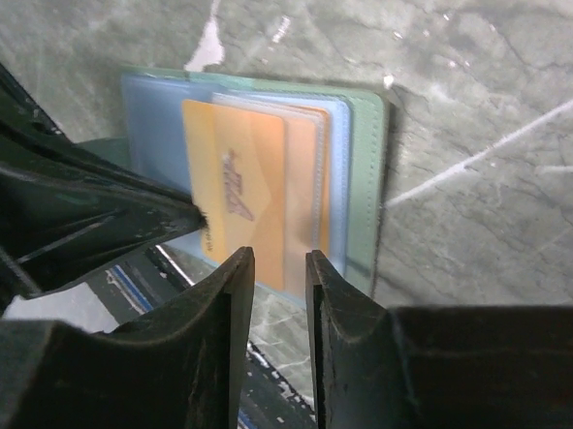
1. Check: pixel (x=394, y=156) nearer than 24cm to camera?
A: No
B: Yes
B: Yes
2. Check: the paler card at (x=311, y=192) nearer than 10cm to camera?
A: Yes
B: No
B: No
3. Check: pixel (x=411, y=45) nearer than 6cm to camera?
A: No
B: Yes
A: No
